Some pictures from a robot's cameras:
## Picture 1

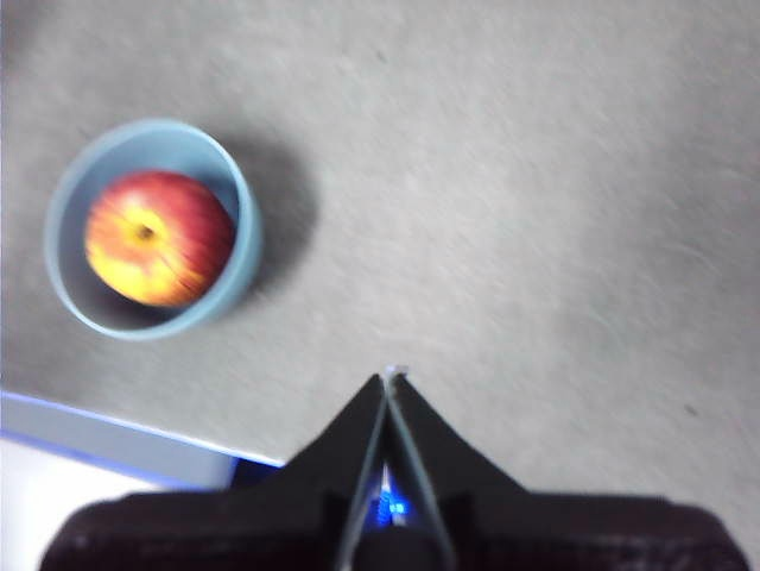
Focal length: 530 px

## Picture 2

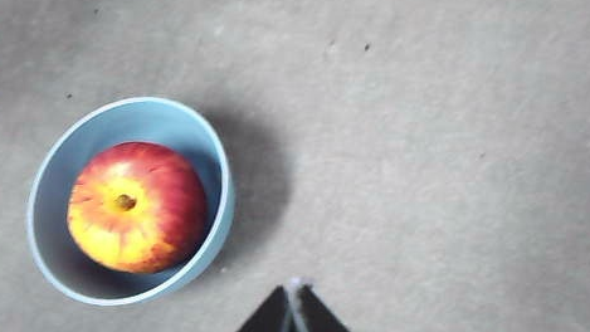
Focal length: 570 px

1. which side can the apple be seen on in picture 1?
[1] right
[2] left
2
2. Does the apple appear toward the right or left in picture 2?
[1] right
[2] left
2
